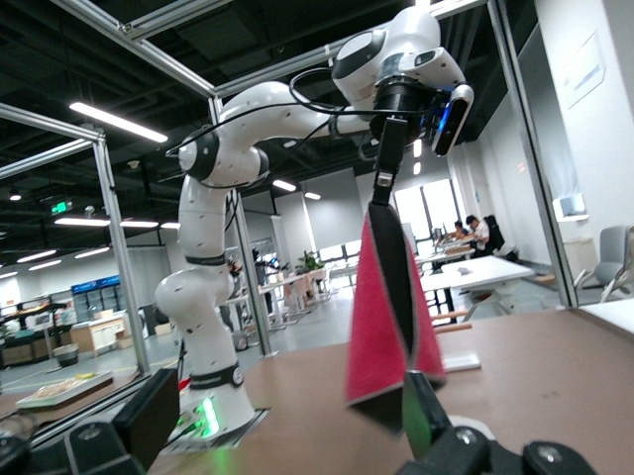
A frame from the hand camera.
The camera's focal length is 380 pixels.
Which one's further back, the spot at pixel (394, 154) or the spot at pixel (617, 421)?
The spot at pixel (617, 421).

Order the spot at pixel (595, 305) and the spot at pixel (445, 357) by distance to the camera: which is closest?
The spot at pixel (445, 357).

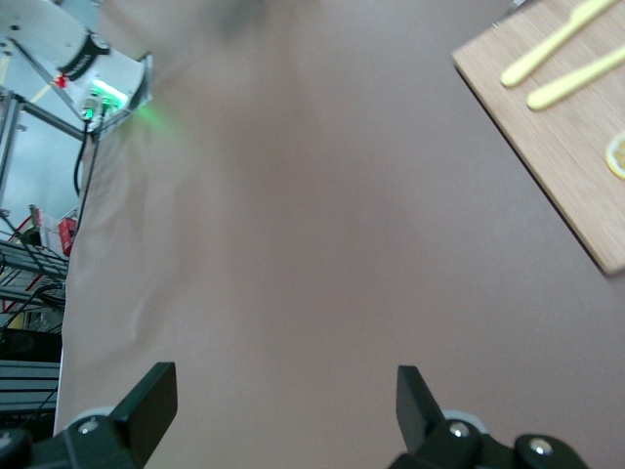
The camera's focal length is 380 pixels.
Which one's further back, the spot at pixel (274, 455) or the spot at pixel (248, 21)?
The spot at pixel (248, 21).

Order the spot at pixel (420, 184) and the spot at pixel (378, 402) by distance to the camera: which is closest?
The spot at pixel (378, 402).

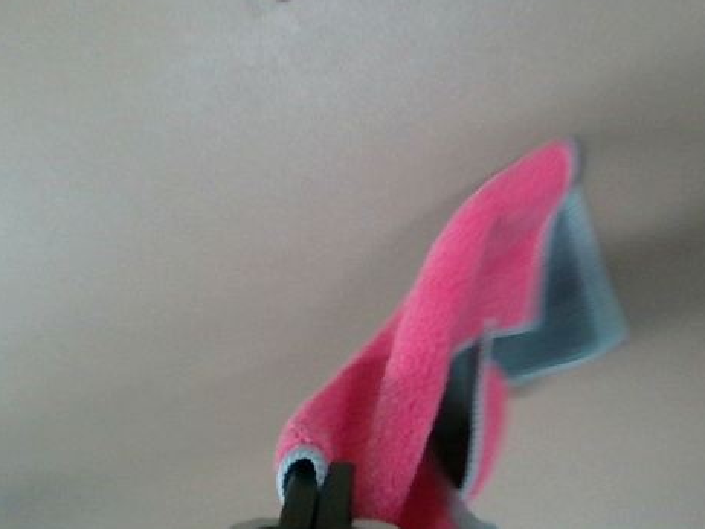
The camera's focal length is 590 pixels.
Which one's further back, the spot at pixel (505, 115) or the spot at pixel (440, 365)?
The spot at pixel (505, 115).

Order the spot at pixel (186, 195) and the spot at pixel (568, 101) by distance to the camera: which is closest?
The spot at pixel (568, 101).

